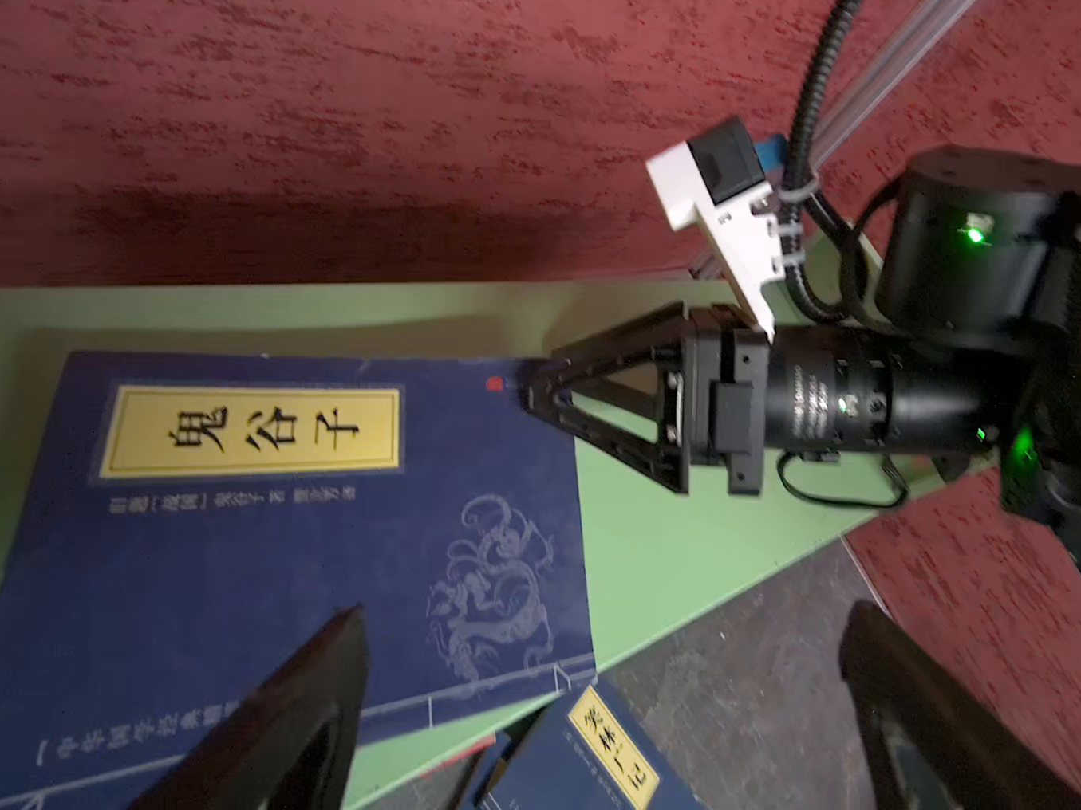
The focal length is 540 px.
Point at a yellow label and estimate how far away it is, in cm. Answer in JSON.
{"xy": [183, 433], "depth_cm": 18.6}
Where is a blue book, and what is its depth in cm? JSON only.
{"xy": [246, 496], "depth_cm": 18.7}
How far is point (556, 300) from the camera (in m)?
0.337
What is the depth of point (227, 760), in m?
0.064
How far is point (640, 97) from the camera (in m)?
0.547
